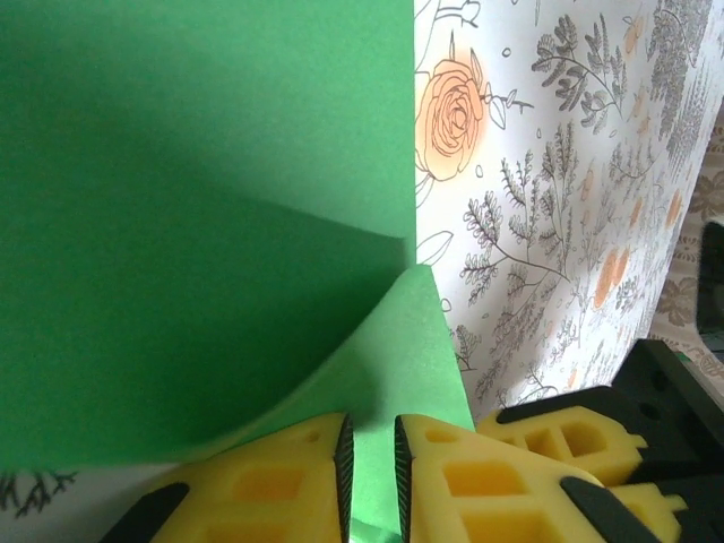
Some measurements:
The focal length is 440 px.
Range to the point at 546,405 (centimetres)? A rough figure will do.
14 centimetres or so.
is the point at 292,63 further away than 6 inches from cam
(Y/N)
N
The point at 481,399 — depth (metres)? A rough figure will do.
That's 0.16 metres.
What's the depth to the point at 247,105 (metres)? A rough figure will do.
I'd estimate 0.06 metres.
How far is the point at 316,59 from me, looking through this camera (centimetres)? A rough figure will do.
Somewhere near 7 centimetres.
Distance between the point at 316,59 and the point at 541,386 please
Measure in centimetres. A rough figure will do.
Best guess: 21 centimetres.
